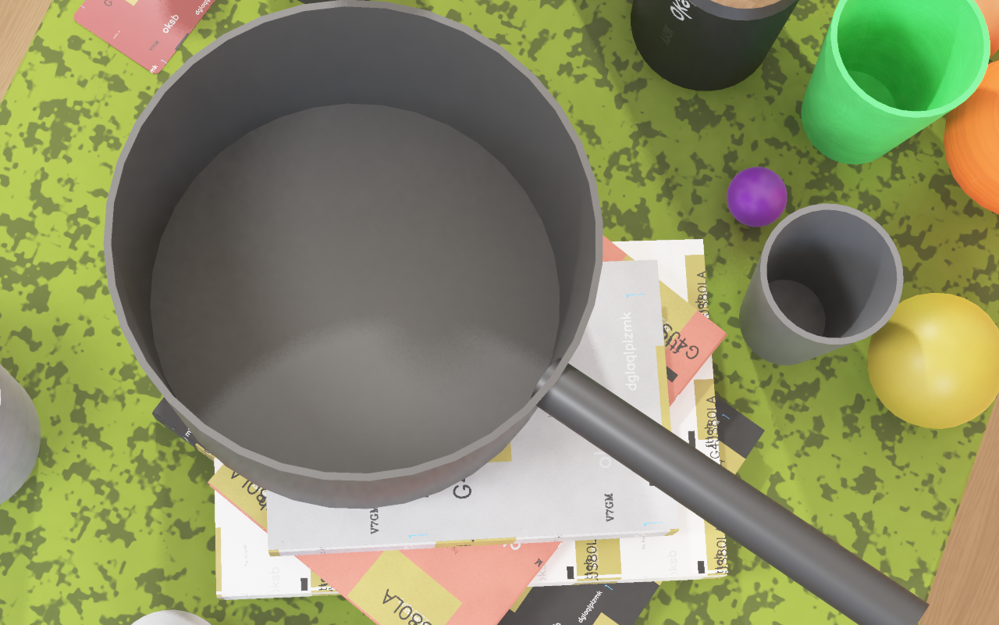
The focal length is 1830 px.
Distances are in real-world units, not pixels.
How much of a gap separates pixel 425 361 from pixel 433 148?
4.01 inches

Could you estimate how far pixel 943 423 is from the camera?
2.907ft

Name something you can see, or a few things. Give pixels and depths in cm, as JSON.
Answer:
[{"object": "ball", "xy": [756, 197], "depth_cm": 91.6}]

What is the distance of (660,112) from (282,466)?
1.109 feet

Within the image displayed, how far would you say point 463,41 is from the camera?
30.15 inches

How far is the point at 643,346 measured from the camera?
85.1 centimetres

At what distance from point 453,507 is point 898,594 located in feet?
0.724

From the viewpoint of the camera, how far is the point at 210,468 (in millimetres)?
895

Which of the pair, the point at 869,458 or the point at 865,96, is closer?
the point at 865,96

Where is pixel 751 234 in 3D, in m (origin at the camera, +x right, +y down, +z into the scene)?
(0.130, -0.040, 0.943)

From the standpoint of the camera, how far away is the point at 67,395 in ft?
2.947

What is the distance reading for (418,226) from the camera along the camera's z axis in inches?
33.53

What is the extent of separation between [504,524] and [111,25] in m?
0.336

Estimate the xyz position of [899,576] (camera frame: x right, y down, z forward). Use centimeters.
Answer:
(19.8, 13.1, 90.8)

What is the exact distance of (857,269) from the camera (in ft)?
2.891

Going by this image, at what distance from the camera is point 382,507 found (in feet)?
2.708

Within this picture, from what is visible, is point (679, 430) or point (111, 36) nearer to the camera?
point (679, 430)
